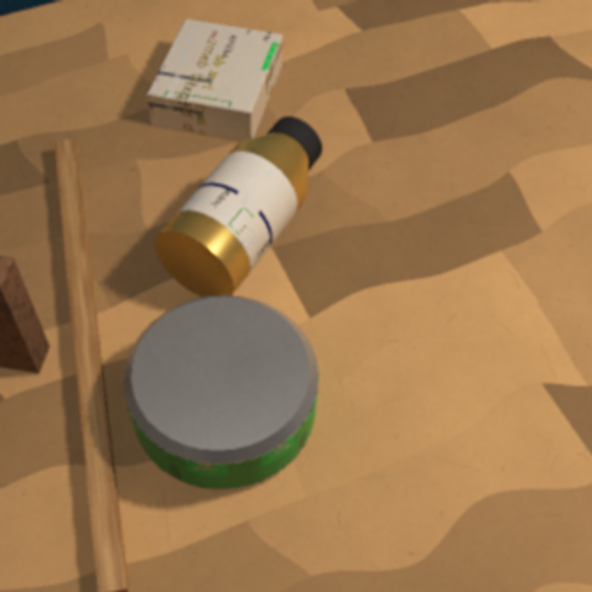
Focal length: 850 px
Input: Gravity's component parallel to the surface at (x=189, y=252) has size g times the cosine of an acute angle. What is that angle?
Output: 0 deg
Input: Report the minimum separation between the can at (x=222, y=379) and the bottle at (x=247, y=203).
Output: 11 millimeters
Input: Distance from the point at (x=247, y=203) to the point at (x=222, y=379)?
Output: 94 millimeters
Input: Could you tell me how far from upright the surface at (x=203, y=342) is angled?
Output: 90 deg
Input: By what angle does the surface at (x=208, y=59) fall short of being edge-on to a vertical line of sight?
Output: 90 deg
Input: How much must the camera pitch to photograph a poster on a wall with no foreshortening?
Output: 54 deg
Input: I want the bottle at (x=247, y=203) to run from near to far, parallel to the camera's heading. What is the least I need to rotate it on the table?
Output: 28 deg
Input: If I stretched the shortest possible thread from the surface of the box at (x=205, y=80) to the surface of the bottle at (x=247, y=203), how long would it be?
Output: 19 millimeters
